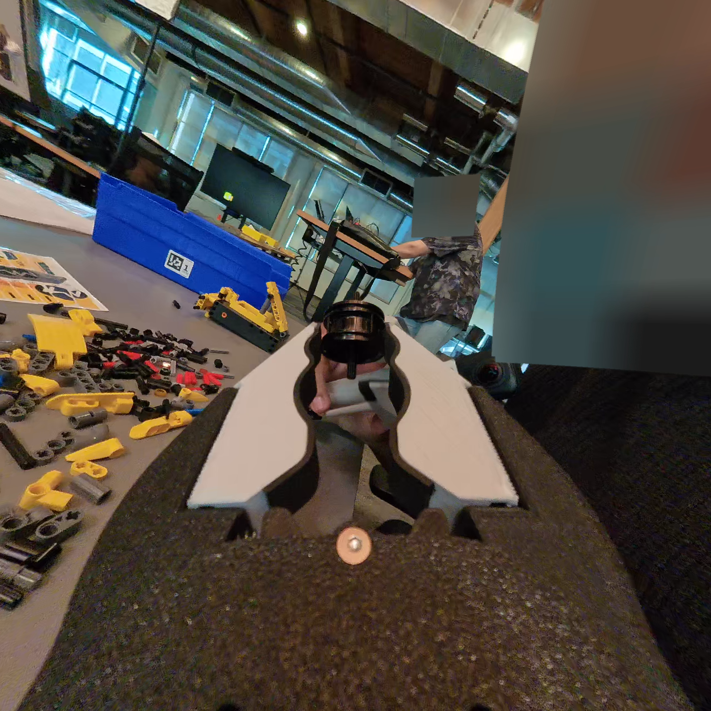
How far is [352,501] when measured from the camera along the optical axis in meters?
0.233

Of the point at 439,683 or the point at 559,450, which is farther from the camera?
the point at 559,450

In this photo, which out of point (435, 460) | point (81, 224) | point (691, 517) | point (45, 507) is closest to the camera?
point (435, 460)

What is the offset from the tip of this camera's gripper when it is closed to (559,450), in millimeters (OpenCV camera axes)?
(162, 90, 84)

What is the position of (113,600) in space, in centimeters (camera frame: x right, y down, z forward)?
(-3.9, 4.0, 4.9)

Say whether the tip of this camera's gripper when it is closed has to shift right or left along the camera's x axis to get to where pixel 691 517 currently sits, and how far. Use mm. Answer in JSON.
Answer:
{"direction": "right", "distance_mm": 178}

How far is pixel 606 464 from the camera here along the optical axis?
20.5 cm

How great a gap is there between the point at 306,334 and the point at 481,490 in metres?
0.083

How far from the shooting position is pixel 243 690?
0.038m

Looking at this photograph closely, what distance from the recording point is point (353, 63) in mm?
3747

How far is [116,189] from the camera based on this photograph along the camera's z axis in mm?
449

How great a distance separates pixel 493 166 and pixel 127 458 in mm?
4487

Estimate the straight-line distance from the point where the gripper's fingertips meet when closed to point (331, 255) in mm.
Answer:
2357

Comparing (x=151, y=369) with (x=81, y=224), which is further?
(x=81, y=224)

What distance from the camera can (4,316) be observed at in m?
0.213

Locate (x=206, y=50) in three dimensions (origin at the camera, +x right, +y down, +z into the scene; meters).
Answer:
(-2.336, -4.797, 4.687)

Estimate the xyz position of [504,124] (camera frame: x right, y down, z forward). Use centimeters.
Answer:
(123.6, -192.2, 248.0)

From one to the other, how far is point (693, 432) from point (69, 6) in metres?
8.261

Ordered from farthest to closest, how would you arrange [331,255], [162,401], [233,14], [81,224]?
[233,14] > [331,255] > [81,224] > [162,401]

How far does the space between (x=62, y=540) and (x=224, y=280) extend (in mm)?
436

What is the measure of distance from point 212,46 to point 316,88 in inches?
68.05

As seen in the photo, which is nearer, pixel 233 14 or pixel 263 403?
pixel 263 403

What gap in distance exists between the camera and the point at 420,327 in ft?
6.270

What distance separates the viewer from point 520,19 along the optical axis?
1.949 meters

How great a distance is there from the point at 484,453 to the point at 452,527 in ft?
0.062

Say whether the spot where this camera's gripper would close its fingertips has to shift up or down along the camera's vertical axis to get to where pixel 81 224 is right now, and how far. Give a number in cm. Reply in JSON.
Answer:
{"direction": "up", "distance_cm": 21.2}

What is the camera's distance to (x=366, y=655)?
4.0cm
